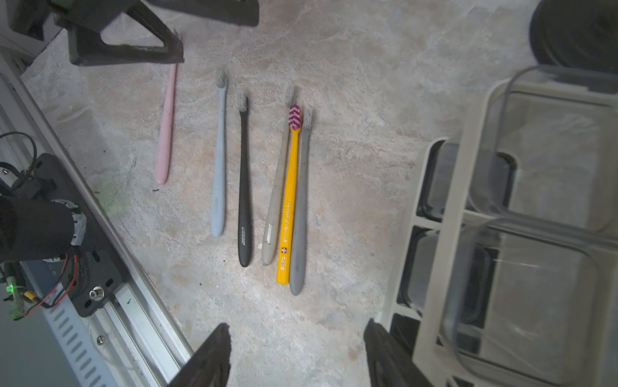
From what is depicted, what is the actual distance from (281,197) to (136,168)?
0.642 feet

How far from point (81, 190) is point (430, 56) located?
45.1 cm

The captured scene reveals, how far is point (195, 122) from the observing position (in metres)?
0.28

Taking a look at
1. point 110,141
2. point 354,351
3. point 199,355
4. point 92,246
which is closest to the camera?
point 199,355

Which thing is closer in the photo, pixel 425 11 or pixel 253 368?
pixel 253 368

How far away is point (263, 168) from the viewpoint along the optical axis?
0.26m

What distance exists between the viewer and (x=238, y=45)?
290 mm

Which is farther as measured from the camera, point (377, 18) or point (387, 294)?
point (377, 18)

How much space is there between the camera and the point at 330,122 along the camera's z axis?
0.852 feet

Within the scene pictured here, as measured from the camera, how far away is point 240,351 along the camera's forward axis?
0.23 meters

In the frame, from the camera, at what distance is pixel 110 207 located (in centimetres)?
27.2

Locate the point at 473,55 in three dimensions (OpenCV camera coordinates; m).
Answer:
(0.173, -0.135, 0.253)

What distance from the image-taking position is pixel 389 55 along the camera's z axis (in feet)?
0.87

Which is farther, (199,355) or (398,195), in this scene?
(398,195)

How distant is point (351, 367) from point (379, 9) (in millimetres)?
366

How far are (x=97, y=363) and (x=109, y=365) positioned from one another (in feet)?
0.06

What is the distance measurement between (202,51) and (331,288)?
0.32 m

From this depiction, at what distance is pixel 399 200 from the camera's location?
0.24 m

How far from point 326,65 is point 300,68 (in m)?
0.03

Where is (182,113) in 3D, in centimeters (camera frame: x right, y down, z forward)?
(-16.4, -9.5, 28.3)

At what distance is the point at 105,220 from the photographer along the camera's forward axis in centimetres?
26.8

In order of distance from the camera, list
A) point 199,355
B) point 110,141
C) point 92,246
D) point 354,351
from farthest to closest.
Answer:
point 110,141 > point 92,246 > point 354,351 > point 199,355

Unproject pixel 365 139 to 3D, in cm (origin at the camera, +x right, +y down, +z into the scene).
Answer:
(6.1, -5.4, 25.2)
